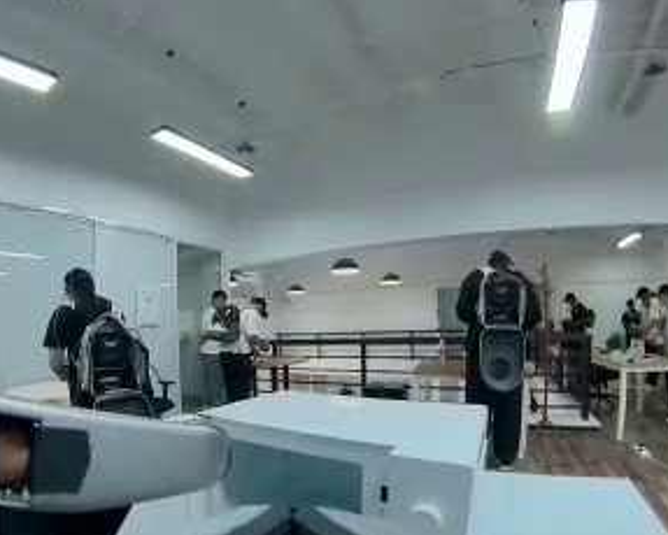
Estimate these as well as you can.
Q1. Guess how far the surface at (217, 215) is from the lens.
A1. The camera is 4804 mm from the surface at (217, 215).

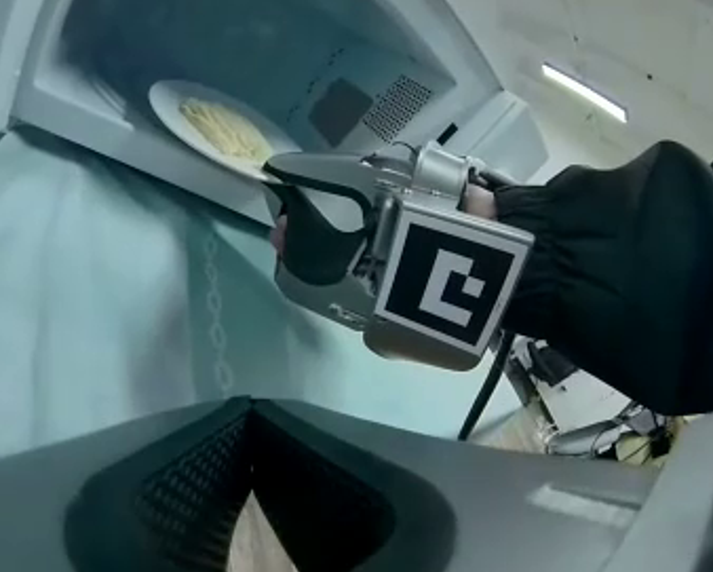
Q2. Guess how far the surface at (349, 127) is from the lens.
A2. The camera is 327 mm from the surface at (349, 127).

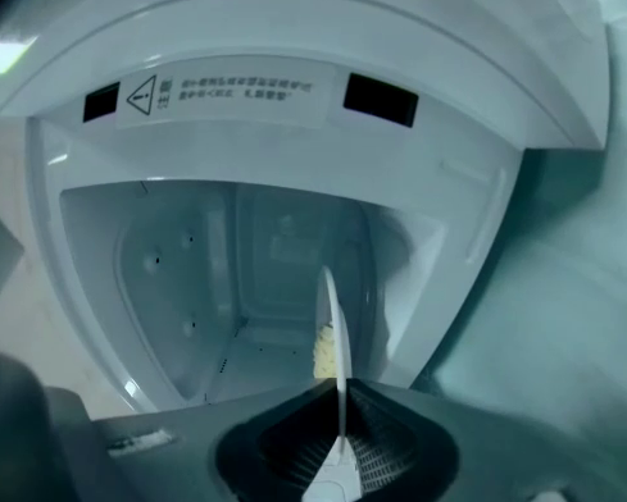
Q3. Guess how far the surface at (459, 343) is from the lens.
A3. The camera is 85 mm from the surface at (459, 343).

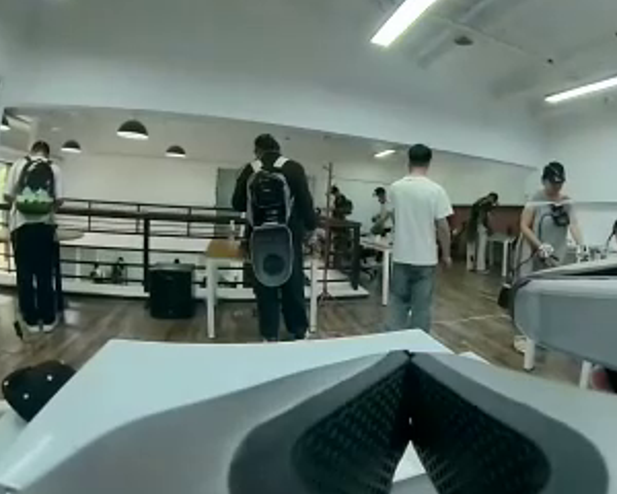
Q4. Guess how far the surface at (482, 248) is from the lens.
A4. The camera is 4599 mm from the surface at (482, 248).

